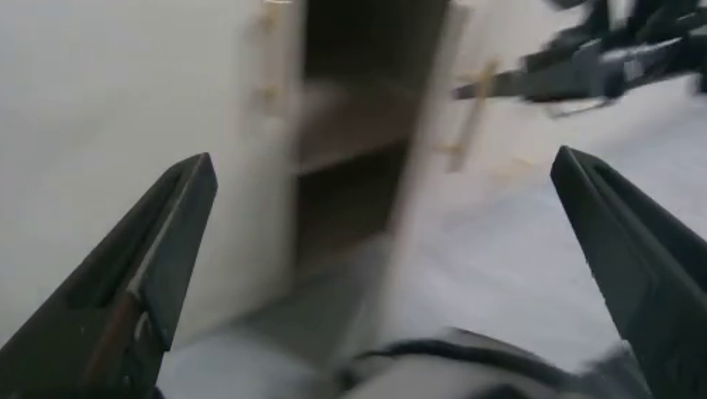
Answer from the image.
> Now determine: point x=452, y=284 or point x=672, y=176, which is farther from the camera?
point x=672, y=176
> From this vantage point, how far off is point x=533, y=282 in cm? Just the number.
111.0
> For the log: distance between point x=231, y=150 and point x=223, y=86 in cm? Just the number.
9.7
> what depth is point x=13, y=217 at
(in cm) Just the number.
47.9
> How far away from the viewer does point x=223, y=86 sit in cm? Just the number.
52.0
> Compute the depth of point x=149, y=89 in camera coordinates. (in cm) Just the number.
47.1
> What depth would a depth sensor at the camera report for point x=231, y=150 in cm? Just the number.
59.2
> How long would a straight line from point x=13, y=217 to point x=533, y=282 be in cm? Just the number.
103.0
